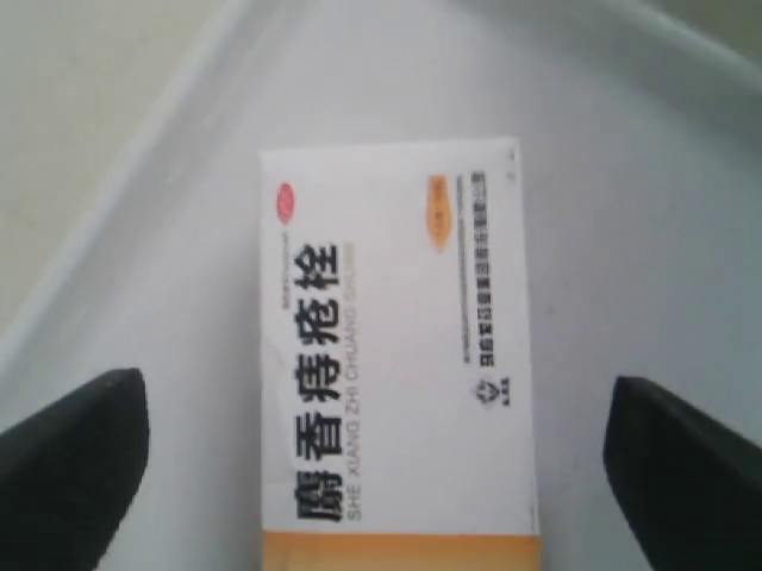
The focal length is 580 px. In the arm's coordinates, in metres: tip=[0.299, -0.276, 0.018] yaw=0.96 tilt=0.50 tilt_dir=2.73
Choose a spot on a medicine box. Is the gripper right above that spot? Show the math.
Medicine box: pixel (399, 345)
Where the gripper would land: (386, 415)
Gap right in the image ~ 0.002 m
Gap up in the image ~ 0.014 m
Image right, in the arm's axes = (cos(yaw), sin(yaw)) = (cos(0.96), sin(0.96)) = (0.574, 0.819)
Image up, in the arm's axes = (-sin(yaw), cos(yaw)) = (-0.819, 0.574)
Move = gap right * image right + gap up * image up = 0.002 * (0.574, 0.819) + 0.014 * (-0.819, 0.574) = (-0.010, 0.010) m
Target = tip + move = (0.299, -0.276) + (-0.010, 0.010) = (0.289, -0.266) m
Distance to move = sqrt((-0.010)**2 + 0.010**2) = 0.014 m
Lined up (within 0.02 m)? 0.014 < 0.02, so yes
